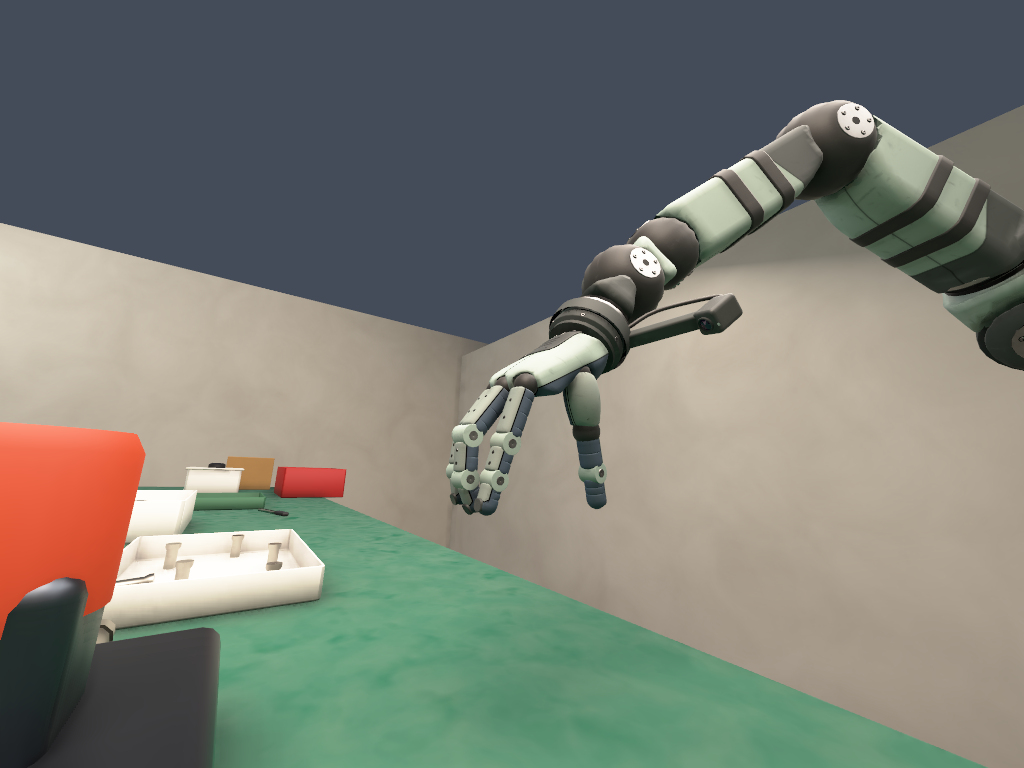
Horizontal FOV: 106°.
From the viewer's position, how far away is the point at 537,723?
22.5cm

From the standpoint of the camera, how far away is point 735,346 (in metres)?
1.743

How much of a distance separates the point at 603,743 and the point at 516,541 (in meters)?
2.753

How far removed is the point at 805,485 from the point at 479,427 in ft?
5.570

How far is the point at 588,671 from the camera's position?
28.6 centimetres

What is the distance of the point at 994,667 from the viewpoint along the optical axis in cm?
105.0

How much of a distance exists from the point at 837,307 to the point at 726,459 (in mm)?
721

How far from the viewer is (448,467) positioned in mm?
238

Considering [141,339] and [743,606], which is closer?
[743,606]

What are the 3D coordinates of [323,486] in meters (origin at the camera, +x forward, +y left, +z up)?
(1.660, 0.805, -0.438)

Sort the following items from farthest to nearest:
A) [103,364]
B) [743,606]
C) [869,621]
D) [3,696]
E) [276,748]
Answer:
[103,364] > [743,606] > [869,621] > [276,748] > [3,696]

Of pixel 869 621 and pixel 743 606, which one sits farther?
pixel 743 606

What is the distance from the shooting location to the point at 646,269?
31.4 cm

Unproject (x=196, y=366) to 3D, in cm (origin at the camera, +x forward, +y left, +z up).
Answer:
(271.7, 220.7, 12.2)

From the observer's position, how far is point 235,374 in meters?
2.841

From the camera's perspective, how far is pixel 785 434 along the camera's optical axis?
5.027 ft

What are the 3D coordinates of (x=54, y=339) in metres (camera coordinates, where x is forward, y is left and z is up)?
(2.345, 2.761, 0.269)

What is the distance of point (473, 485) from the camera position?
0.219 meters

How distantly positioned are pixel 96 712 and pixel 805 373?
6.193 feet

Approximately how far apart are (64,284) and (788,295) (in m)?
3.999

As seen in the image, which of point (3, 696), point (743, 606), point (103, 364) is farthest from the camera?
point (103, 364)

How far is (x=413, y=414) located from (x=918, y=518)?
321.8 centimetres

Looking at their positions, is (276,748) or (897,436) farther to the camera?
(897,436)
